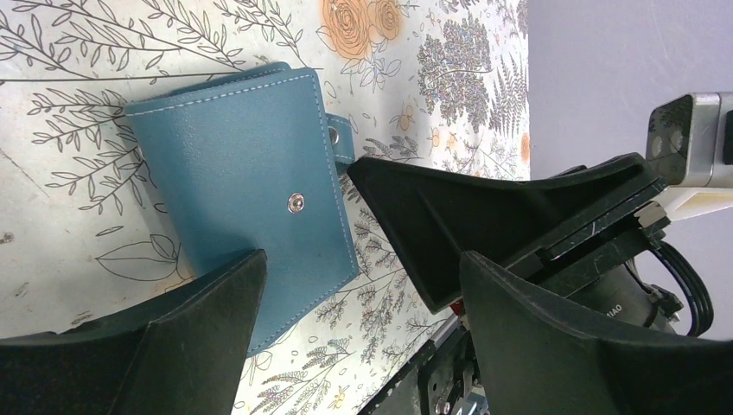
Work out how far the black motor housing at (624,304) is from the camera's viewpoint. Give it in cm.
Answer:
15.7 cm
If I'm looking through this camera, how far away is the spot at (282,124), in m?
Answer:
0.145 m
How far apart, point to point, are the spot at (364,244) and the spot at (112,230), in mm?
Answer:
137 mm
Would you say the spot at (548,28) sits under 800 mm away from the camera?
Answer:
yes
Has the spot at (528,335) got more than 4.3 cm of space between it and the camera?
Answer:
yes
